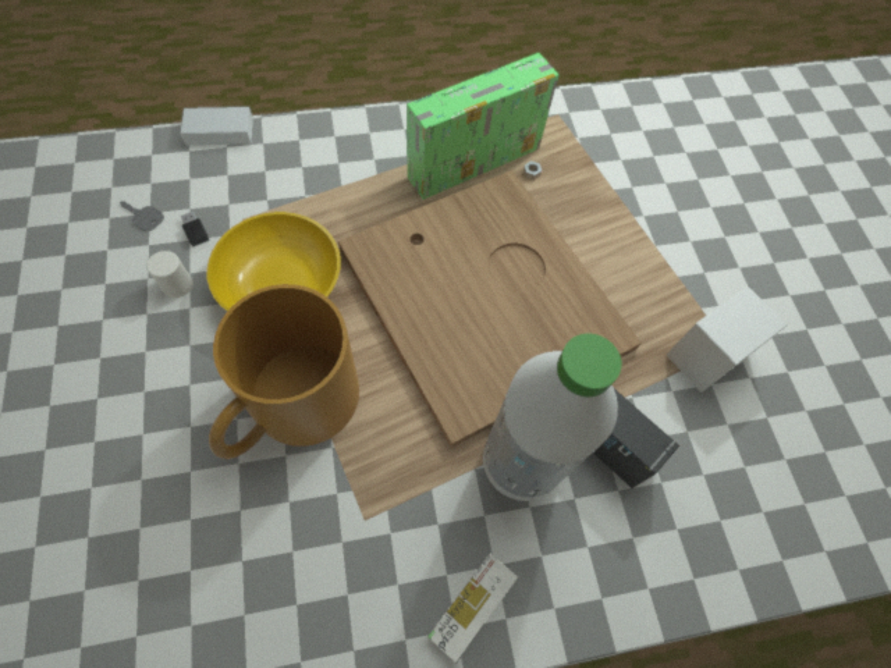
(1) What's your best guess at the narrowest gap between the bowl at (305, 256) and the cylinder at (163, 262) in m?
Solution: 0.022m
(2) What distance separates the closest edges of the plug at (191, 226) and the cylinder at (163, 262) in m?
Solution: 0.028m
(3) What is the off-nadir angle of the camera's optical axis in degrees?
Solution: 26 degrees
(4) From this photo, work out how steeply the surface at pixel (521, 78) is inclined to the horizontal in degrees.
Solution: 0 degrees
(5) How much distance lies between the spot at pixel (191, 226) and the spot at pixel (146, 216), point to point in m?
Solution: 0.049m
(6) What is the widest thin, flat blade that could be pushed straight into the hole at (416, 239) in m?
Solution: 0.014m
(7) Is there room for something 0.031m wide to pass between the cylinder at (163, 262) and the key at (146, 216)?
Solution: yes
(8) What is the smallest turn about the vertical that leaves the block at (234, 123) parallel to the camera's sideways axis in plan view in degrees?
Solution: 5 degrees
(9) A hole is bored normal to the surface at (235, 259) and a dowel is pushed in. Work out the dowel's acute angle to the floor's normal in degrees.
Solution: 46 degrees
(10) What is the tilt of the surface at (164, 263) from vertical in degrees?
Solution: 90 degrees
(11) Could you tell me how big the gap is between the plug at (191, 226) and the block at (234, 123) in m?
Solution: 0.088m
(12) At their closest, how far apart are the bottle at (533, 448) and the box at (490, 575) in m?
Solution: 0.046m
